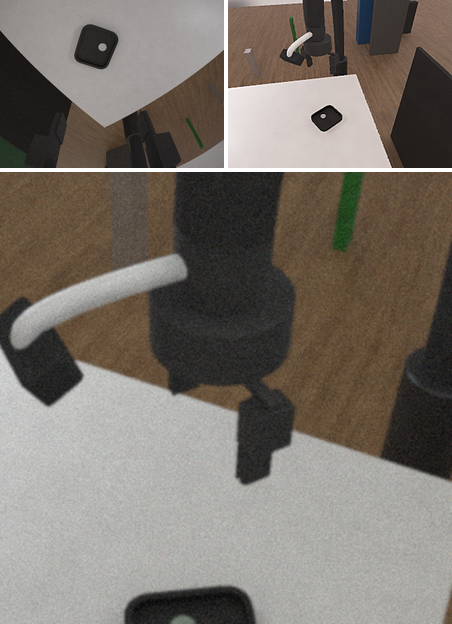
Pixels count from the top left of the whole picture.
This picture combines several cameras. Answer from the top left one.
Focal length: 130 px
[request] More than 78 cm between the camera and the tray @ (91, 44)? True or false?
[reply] false
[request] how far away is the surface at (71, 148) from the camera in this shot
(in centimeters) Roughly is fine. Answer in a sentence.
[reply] The distance between the lens and the surface at (71, 148) is 185 cm.
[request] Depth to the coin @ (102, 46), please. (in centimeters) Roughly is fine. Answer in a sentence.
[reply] In camera coordinates, the coin @ (102, 46) has a depth of 32 cm.
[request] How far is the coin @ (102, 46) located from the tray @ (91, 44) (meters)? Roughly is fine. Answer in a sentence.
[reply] The coin @ (102, 46) and the tray @ (91, 44) are 0.03 m apart.
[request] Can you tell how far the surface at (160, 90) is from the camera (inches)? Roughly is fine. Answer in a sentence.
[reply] In camera coordinates, the surface at (160, 90) has a depth of 16 in.
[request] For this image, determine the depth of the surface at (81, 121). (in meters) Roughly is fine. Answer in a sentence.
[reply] The z-distance from the camera to the surface at (81, 121) is 1.48 m.
